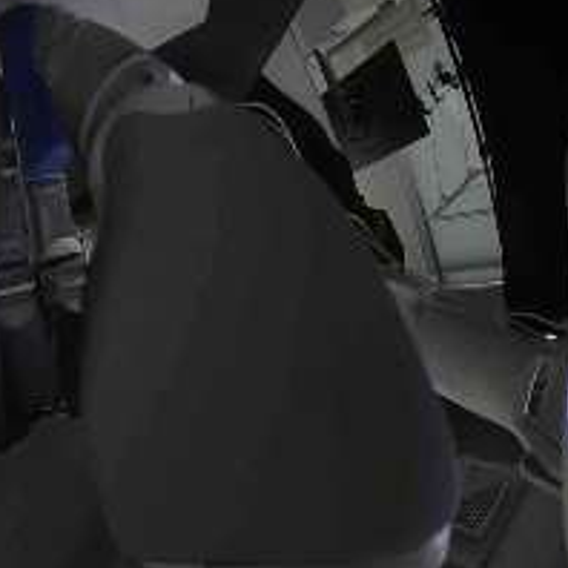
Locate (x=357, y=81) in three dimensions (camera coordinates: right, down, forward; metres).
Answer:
(0.357, -0.685, 1.641)

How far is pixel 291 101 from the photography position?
140.3 cm

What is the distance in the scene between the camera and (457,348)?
1.680 ft

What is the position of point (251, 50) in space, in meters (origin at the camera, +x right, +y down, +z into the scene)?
(-0.022, -0.163, 0.316)

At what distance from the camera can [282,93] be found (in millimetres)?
1394

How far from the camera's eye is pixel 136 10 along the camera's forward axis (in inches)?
5.62

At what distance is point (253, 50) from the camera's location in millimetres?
322

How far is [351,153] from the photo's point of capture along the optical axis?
1.815 meters

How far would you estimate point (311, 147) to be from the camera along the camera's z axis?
1.409 metres

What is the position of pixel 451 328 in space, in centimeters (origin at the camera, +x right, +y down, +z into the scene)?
(22.7, 5.3, 52.4)

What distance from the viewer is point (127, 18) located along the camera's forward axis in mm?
143

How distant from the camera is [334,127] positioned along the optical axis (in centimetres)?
172.2
